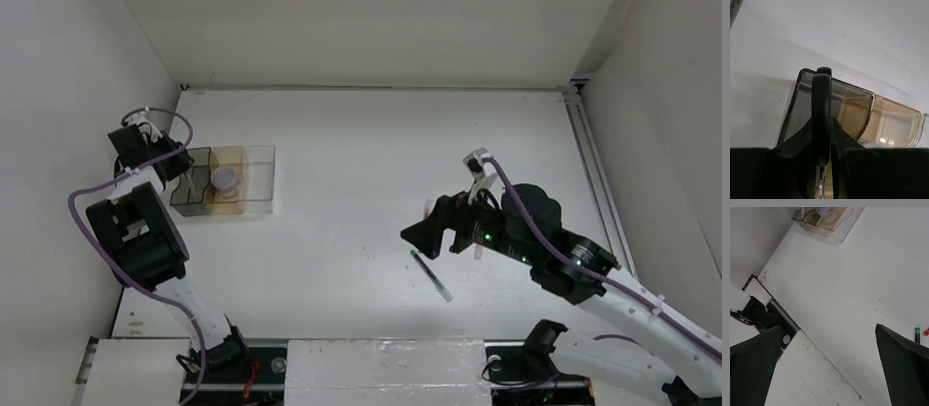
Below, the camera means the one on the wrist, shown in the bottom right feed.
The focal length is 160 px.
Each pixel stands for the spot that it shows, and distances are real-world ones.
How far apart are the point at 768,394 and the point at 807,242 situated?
54.2 cm

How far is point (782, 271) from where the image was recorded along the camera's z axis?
2.142ft

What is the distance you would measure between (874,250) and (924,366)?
43.7 centimetres

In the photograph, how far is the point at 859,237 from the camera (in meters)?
0.497

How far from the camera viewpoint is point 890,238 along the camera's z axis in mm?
437

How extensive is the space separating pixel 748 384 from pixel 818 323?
39.7 centimetres

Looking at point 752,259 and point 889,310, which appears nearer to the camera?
point 889,310

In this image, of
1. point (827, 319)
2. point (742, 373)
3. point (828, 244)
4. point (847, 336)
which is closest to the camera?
point (742, 373)

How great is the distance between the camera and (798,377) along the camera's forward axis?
0.471 metres

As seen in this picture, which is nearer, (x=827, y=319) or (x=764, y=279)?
(x=827, y=319)

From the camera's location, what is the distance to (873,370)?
36.8 centimetres

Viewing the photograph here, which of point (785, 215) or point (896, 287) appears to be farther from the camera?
point (785, 215)

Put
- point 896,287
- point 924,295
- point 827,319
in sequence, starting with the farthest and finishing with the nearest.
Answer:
point 827,319, point 896,287, point 924,295

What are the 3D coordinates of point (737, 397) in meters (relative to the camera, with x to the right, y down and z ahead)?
(-0.046, 0.045, 0.082)

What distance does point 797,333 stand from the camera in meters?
0.517

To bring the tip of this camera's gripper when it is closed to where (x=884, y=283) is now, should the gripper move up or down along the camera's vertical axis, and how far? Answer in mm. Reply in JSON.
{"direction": "up", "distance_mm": 79}

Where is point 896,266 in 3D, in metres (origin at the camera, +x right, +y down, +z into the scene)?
(0.170, -0.100, 0.407)

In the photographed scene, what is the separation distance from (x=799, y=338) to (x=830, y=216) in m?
0.417

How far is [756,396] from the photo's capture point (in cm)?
10.0

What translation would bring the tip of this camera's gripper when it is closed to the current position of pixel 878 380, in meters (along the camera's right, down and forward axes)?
(0.110, 0.145, 0.207)

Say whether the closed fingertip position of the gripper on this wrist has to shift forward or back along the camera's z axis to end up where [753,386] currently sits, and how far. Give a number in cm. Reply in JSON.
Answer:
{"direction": "back", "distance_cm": 5.2}

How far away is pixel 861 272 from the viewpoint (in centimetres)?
45.7

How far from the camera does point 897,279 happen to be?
0.397 metres

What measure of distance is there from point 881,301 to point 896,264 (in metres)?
0.102

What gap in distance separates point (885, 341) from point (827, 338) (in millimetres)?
345

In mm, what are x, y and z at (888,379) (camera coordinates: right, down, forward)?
(42, 51, 113)

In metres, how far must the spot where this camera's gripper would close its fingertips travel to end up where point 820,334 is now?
0.330
